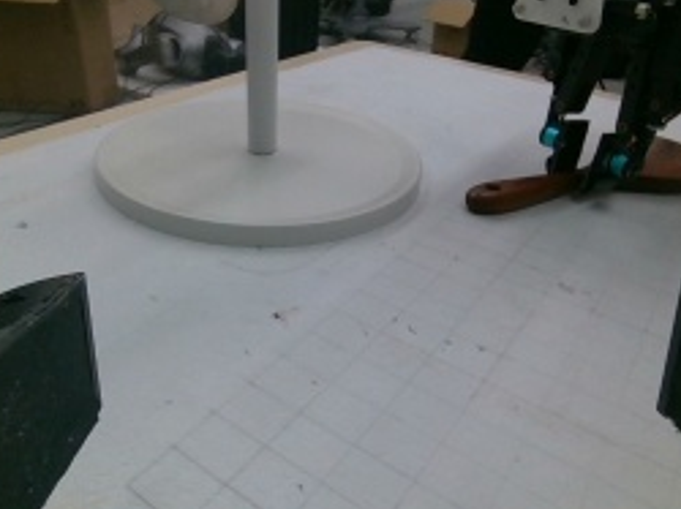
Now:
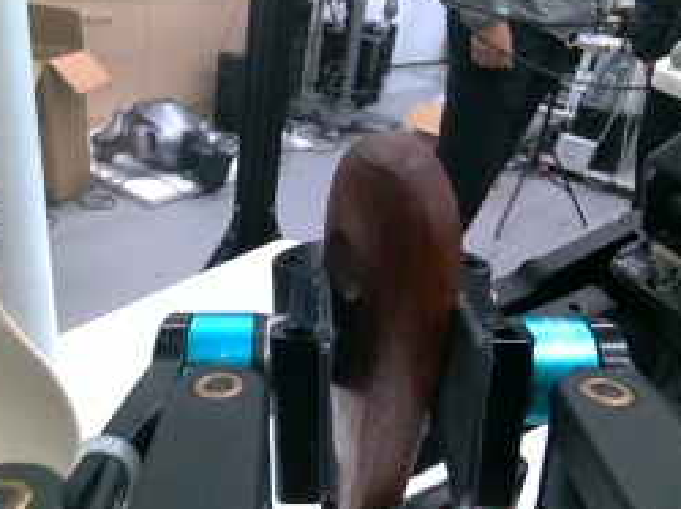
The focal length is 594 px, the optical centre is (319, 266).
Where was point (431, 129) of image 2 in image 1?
[456, 21]
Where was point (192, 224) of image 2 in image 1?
hidden
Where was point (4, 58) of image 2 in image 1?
out of view
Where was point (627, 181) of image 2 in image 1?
hidden
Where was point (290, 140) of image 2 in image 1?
hidden
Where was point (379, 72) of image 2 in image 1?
out of view
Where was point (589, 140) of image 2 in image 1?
hidden
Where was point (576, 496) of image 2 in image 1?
on the gripper
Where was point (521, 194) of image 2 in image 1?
hidden
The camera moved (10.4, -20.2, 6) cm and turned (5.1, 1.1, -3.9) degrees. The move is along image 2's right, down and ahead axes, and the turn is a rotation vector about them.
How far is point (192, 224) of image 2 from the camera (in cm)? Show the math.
Match in image 1: hidden, so can't triangulate
Depth by eye ≈ 219.9 cm
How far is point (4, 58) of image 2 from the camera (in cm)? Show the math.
Match in image 1: out of view, so can't triangulate
Depth by eye ≈ 20.9 cm
